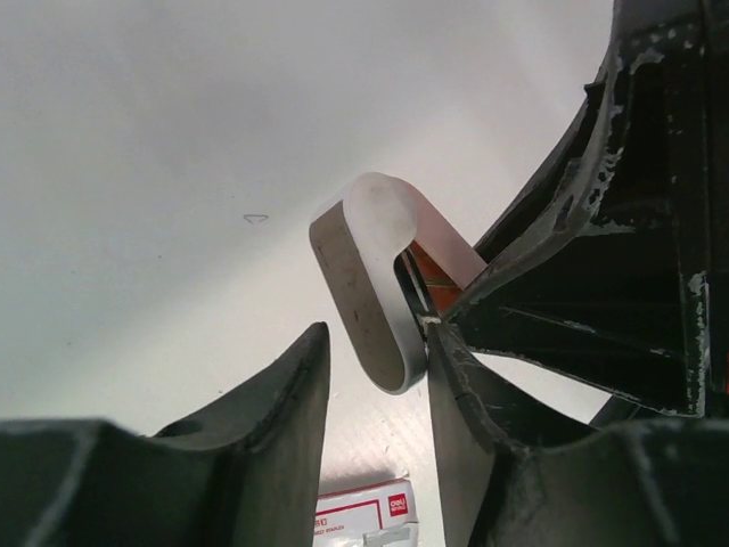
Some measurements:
Need the closer of the spot at column 456, row 429 and the spot at column 460, row 91 to the camera.
The spot at column 456, row 429.
depth of the spot at column 5, row 179
Report lengths in centimetres.
Approx. 22.7 cm.
Say whether the spot at column 47, row 277 is located less than 14 cm from the camera that shot this. (yes/no)
No.
If I'm looking through this camera, how far away is the spot at column 662, row 122 in centimetres?
Approx. 8.1 cm.
How far back from the lens is the spot at column 687, row 213 in centimetres?
Approx. 8.2 cm.
From the camera's point of view, is the spot at column 568, row 116 more than 20 cm away? (yes/no)
Yes.
Estimate the distance that separates the spot at column 662, row 122 and the spot at column 5, row 179. Report lengths in centimetres.
Approx. 25.8 cm.
